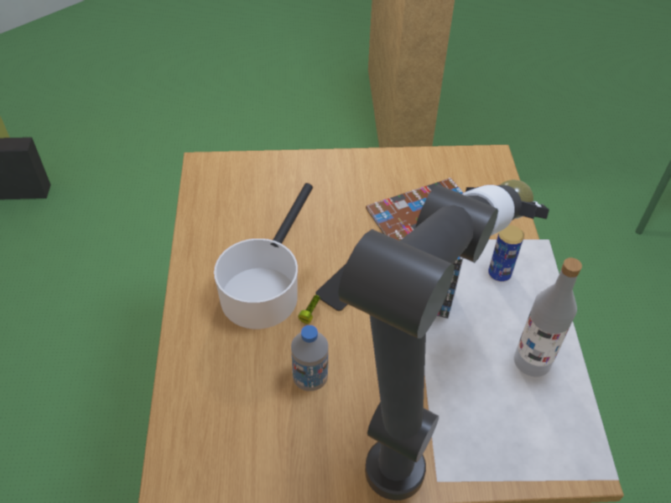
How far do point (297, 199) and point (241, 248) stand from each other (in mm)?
165

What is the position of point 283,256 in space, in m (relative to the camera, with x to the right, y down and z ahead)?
(-0.112, 0.012, 1.511)

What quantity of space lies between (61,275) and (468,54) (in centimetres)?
226.5

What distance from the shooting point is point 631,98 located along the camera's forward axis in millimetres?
3397

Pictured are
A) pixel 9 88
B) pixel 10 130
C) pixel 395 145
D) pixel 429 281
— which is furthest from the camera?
pixel 9 88

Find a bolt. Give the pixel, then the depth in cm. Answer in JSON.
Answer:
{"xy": [307, 313], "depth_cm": 145.4}

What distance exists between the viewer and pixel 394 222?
165.3cm

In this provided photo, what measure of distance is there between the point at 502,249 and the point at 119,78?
255.9 cm

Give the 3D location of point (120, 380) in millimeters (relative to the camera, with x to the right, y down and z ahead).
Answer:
(-714, 427, 2337)

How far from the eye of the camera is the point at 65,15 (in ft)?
12.496

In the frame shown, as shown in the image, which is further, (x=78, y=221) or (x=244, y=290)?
(x=78, y=221)

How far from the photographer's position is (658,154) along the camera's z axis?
10.264 ft

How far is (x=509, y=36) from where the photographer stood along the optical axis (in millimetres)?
3740

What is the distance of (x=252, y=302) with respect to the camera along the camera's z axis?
1.389 meters

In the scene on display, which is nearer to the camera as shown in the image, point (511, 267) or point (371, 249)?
point (371, 249)

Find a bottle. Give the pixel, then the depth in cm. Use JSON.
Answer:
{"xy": [309, 359], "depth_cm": 128.7}

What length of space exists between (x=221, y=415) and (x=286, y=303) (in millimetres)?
258

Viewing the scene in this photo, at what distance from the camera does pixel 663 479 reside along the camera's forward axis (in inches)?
84.25

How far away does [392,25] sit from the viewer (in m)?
2.568
